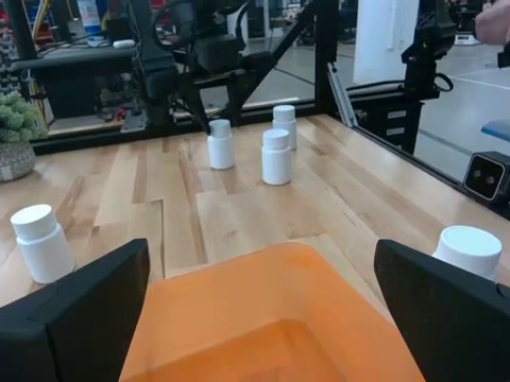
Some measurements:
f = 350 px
Suppose each object is pasted where the other one was. Is the bottle at x=41, y=240 now to the right or left of the white cap at x=469, y=247?
=> Right
An arm moving in from the image's left side grabs the first object it reaches horizontally. Which is it, the white cap at x=469, y=247 or the bottle at x=41, y=240?
=> The bottle
